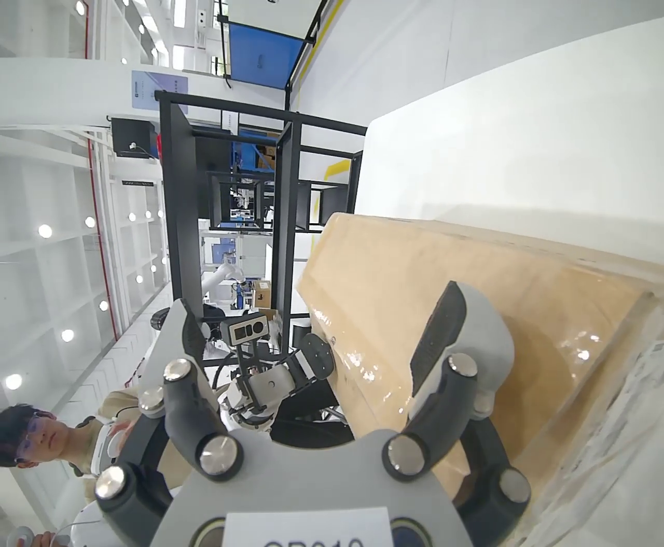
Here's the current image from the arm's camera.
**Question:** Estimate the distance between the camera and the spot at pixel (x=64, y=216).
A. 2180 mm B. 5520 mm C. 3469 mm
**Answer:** C.

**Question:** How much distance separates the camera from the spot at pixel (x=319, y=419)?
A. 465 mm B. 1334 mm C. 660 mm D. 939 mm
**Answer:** D.

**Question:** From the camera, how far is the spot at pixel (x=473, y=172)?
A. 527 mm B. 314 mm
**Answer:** B.

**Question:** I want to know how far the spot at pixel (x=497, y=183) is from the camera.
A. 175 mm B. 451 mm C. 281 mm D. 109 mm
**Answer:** C.

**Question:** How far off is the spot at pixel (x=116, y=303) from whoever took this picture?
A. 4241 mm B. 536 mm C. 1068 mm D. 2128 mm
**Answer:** A.

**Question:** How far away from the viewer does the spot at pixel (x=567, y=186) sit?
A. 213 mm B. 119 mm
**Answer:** A.

